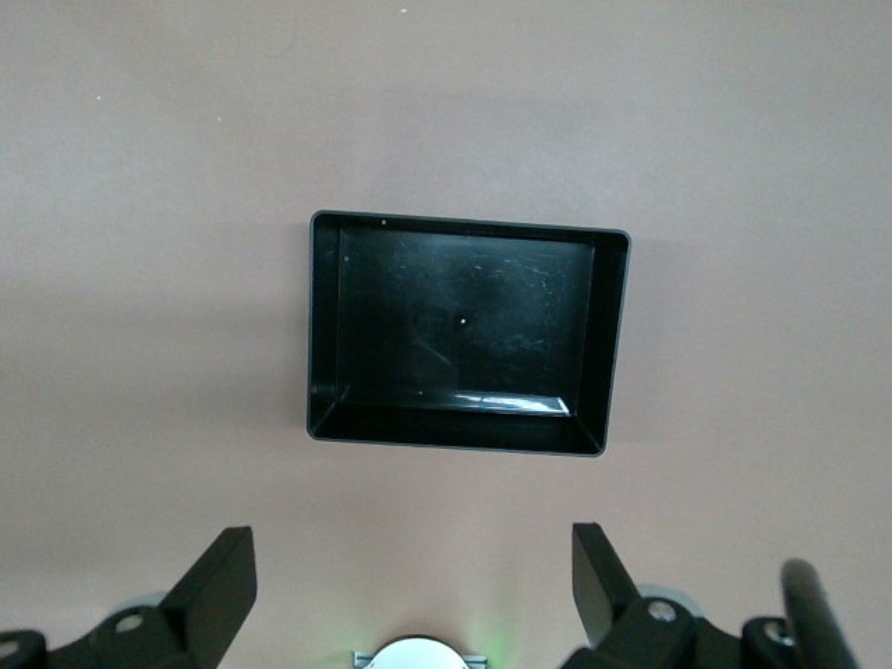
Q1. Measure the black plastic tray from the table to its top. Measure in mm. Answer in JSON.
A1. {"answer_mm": 78}

